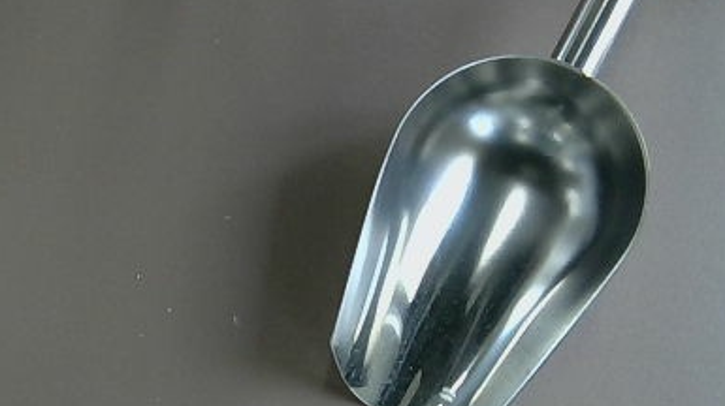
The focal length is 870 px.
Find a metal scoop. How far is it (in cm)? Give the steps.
Location: (509, 196)
Edge pixels: (423, 96), (645, 174)
Apparent span = √((645 - 423)² + (174 - 96)²) = 235 px
Actual span ≈ 8.6 cm
Depth = focal length × actual span / apparent span = 870 × 8.6 / 235 = 31.8 cm
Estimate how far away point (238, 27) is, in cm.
37.2
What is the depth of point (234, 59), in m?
0.369
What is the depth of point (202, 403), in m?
0.345
